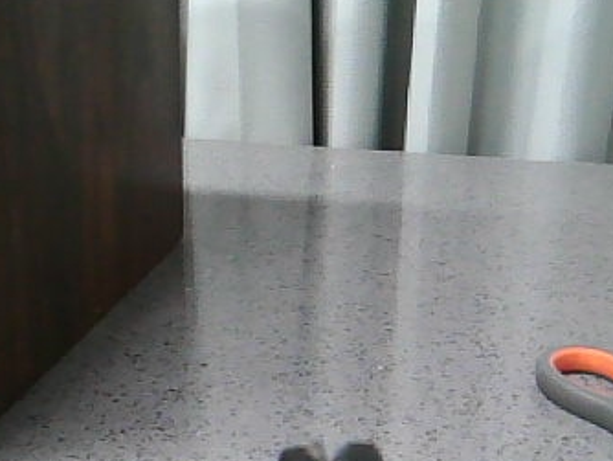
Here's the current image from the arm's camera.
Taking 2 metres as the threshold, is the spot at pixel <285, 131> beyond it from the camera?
no
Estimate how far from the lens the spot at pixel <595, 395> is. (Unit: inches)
13.2 inches
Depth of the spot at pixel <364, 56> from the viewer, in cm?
73.2 centimetres
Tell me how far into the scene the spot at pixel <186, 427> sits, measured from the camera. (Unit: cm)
32.6 centimetres
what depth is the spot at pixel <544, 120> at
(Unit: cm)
73.3 centimetres
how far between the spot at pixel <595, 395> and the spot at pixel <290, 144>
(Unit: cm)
46.2 centimetres
